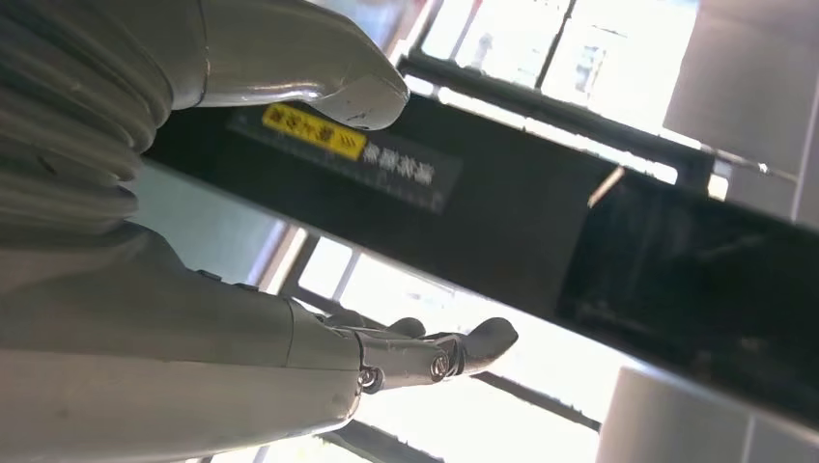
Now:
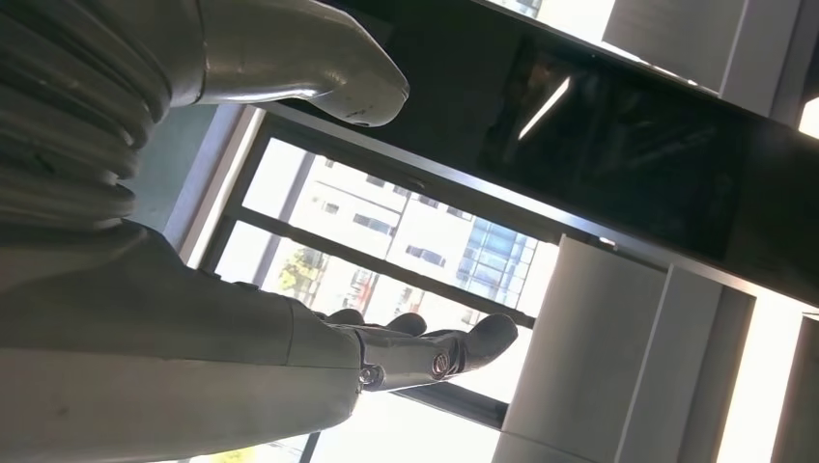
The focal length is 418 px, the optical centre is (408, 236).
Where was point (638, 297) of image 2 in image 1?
[725, 403]
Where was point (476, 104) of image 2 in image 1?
[554, 239]
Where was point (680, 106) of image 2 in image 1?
[799, 245]
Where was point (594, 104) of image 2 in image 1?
[690, 241]
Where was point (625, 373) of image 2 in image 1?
out of view
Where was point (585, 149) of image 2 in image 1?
[684, 292]
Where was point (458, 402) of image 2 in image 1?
out of view
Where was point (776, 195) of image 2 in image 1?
out of view
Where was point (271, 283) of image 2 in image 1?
hidden
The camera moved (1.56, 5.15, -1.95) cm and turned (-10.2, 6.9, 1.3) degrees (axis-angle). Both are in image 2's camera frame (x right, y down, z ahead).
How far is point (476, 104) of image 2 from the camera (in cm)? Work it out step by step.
Same point in image 1: (554, 239)
Lens distortion: small
With the camera's turn undone = (554, 239) rotated by (10.2, -6.9, -1.3) degrees = (500, 162)
Shift in y = 162 - 104 = 58 px
Pixels from centre = 162 - 236 = -74 px
Depth = (focal length * move down - pixels from centre * move ahead) / shift = (418 * 5.15 - (-74) * (-1.95)) / 58 = (2152.7 - 144.3) / 58 = 2008.4 / 58 = 34.6 cm
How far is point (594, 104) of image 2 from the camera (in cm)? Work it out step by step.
Same point in image 1: (690, 241)
Lens distortion: small
With the camera's turn undone = (690, 241) rotated by (10.2, -6.9, -1.3) degrees = (625, 163)
Shift in y = 163 - 104 = 59 px
Pixels from centre = 163 - 236 = -73 px
Depth = (focal length * move down - pixels from centre * move ahead) / shift = (418 * 5.15 - (-73) * (-1.95)) / 59 = (2152.7 - 142.35) / 59 = 2010.35 / 59 = 34.1 cm
